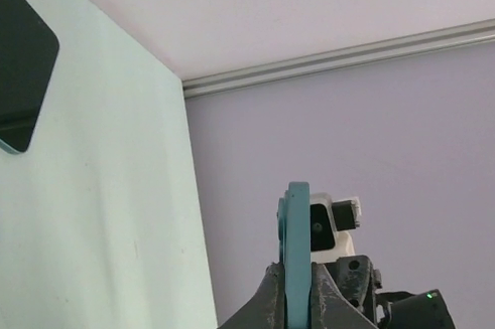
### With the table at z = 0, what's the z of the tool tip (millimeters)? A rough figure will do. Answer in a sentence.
I'd estimate 244 millimetres.

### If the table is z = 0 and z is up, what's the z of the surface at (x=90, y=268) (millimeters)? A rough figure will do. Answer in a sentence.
Its height is 0 millimetres.

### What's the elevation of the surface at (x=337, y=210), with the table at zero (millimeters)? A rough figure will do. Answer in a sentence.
Its height is 259 millimetres.

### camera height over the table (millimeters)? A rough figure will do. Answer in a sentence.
It's 265 millimetres up.

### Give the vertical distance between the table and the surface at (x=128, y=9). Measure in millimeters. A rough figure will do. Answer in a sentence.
Its height is 29 millimetres.

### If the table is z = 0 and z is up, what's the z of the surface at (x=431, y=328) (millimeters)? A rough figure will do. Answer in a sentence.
It's 318 millimetres up.

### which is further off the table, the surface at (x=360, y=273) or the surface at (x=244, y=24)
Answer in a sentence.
It's the surface at (x=360, y=273).

